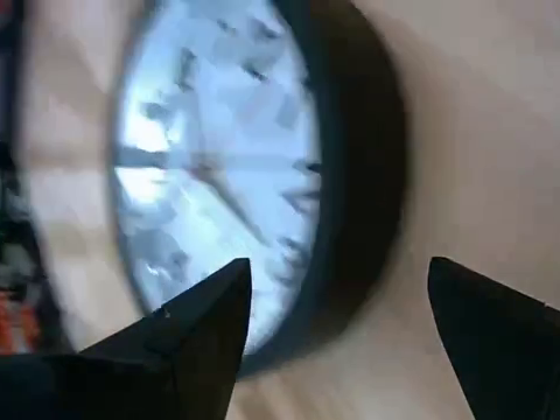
* **distance from camera to the surface at (406,123):** 5.6 in
* **camera-to-surface at (539,257) distance:** 4.3 in
* **the surface at (548,56) depth value:** 4.2 in
